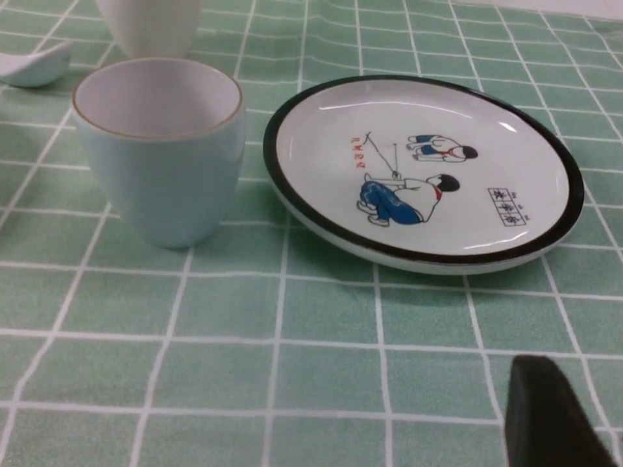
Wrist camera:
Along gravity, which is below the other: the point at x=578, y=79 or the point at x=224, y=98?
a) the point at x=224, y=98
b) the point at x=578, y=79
b)

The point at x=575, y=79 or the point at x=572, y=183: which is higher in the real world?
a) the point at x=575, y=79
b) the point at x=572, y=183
b)

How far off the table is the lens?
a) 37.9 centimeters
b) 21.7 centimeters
b)

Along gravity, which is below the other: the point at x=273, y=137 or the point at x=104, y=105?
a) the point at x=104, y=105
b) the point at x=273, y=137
b)

